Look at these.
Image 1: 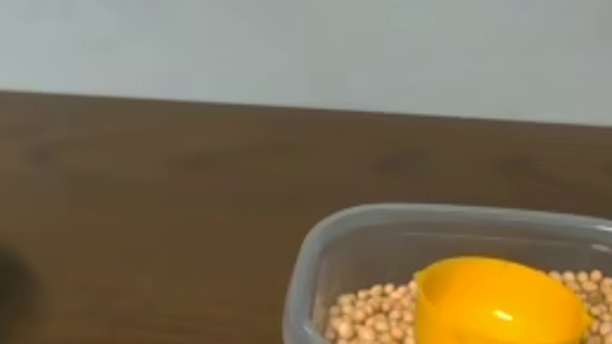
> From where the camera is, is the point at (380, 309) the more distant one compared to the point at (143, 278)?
nope
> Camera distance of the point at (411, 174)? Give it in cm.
It's 52.3 cm away.
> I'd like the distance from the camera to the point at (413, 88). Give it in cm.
Around 60.3 cm.
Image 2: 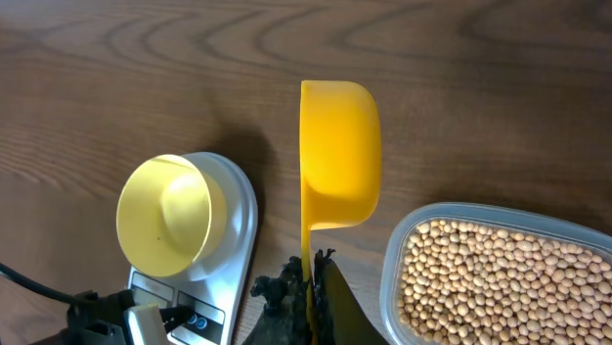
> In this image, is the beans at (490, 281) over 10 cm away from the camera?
yep
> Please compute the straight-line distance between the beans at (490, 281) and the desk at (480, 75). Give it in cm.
The distance is about 19.1 cm.
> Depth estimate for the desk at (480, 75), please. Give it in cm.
About 30.6 cm.
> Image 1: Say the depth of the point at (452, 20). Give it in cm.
About 57.6 cm from the camera.
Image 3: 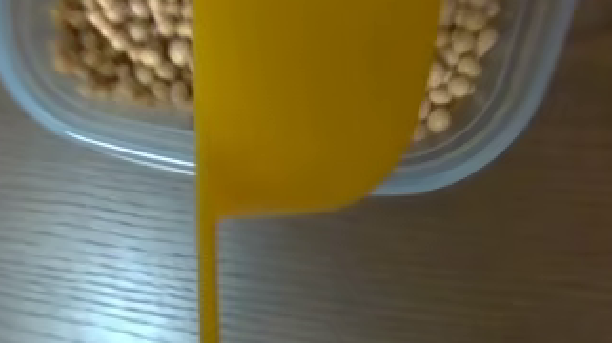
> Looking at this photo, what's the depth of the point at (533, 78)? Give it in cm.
Its depth is about 17.8 cm.
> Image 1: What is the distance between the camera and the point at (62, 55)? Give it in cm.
62.3 cm from the camera.
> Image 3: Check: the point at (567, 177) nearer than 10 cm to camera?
nope
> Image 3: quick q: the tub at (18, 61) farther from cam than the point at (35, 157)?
nope
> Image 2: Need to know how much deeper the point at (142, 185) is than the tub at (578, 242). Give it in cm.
12.1 cm farther.
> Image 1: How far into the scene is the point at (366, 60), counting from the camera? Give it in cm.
Looks like 59.8 cm.
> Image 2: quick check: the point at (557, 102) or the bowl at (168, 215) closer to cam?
The point at (557, 102).
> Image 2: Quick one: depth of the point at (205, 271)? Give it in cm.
I'd say 33.1 cm.
